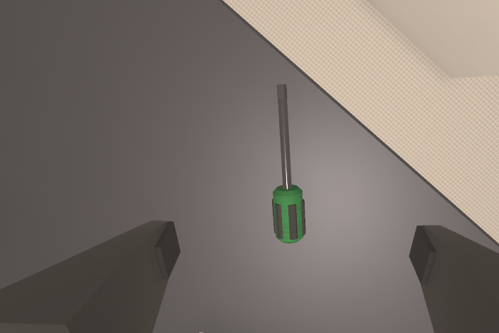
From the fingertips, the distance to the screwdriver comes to 0.12 m.
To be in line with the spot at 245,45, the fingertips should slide 0.04 m left.
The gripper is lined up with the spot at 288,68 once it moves 0.01 m left and 0.03 m up.
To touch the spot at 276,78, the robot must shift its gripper 0.01 m left, 0.02 m up and 0.15 m forward.
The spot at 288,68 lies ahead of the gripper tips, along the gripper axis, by 0.15 m.
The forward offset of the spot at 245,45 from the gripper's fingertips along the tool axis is 0.16 m.
